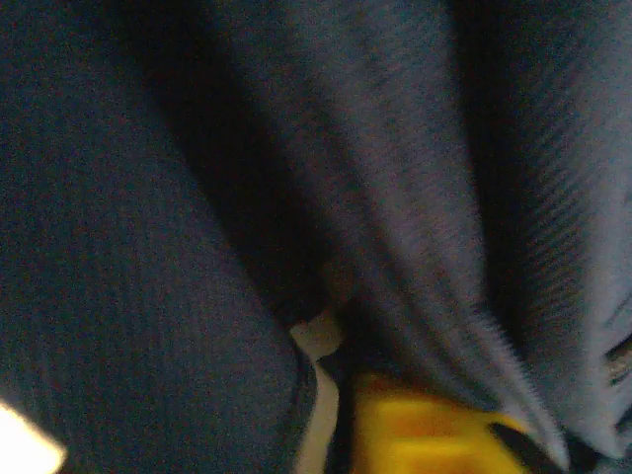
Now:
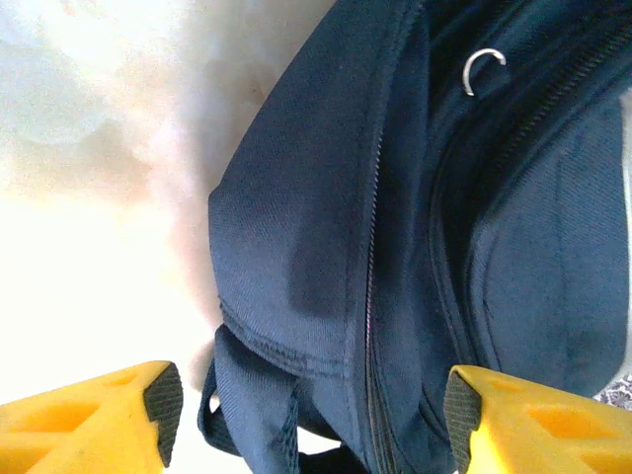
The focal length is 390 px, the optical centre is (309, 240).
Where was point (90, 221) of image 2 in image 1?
out of view
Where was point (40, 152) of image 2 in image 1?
out of view
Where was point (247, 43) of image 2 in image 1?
out of view
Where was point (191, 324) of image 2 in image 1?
out of view
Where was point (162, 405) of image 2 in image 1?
on the gripper
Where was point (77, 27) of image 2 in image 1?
out of view
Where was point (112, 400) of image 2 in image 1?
on the gripper
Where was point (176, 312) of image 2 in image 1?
out of view
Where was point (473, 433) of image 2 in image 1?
on the gripper
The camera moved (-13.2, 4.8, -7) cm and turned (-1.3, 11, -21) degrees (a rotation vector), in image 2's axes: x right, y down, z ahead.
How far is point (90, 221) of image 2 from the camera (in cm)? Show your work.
Match in image 1: out of view, so can't triangulate
Depth ~ 12.5 cm
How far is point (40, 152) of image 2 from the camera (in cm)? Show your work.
Match in image 1: out of view, so can't triangulate
Depth ~ 11.0 cm
